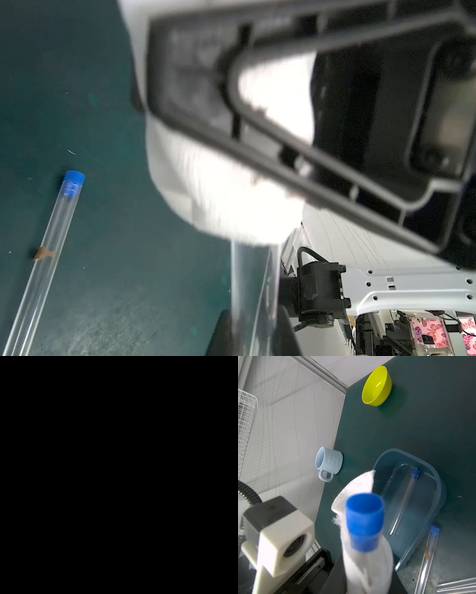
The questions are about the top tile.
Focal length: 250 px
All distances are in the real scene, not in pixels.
How far do you reckon point (342, 281) is from point (5, 7)? Tell me briefly.
Point (342, 281) and point (5, 7) are 49.0 cm apart.
Could you figure out which of point (342, 281) and point (78, 282) is farther away? Answer in a sentence.
Of point (342, 281) and point (78, 282), the more remote from the camera is point (342, 281).
Is point (56, 200) in front of point (162, 306), as seen from the camera? (yes/no)
Yes.
